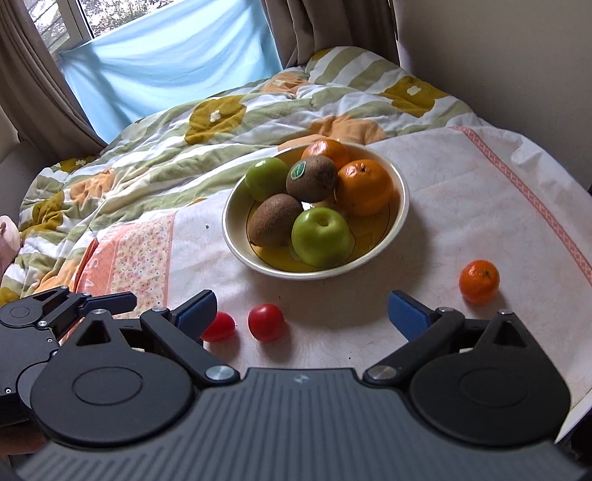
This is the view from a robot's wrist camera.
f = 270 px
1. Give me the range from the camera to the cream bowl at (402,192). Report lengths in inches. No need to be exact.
~10 in
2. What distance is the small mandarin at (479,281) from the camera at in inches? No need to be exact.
~7 in
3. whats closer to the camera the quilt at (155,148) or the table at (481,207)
The table
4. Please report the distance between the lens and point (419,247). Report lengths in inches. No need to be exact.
~10 in
